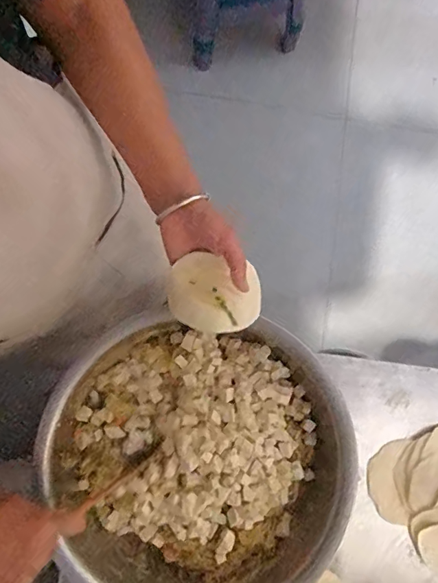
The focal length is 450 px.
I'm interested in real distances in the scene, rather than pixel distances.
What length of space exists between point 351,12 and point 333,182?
0.71 metres

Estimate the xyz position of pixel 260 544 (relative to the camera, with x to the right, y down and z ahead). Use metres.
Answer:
(0.055, 0.337, 0.601)

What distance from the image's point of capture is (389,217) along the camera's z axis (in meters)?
1.55

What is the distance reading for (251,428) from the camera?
591 mm

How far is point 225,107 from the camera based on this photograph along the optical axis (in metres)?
1.73

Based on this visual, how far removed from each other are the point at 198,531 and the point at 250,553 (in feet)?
0.27

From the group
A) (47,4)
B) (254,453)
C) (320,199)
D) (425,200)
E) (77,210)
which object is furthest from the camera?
(320,199)

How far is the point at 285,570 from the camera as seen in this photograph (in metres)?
0.57

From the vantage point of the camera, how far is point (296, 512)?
601 mm

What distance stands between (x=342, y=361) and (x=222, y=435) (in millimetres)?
237

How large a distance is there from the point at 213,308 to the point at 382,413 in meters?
0.35

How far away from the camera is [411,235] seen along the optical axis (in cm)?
152.2

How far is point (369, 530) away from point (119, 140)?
64.9 cm

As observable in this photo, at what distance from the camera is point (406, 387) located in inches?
27.18

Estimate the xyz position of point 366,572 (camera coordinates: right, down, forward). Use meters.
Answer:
(0.219, 0.419, 0.672)

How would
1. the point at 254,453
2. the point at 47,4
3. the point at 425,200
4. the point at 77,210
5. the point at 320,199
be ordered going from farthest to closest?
the point at 320,199
the point at 425,200
the point at 254,453
the point at 77,210
the point at 47,4

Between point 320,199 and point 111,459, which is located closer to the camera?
point 111,459

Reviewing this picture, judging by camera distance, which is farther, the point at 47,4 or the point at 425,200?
the point at 425,200

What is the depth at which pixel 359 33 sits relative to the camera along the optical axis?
176.9cm

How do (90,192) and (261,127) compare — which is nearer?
(90,192)

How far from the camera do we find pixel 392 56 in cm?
175.6

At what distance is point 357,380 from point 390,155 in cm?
117.1

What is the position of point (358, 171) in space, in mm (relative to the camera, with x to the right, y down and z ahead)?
(507, -437, 1636)
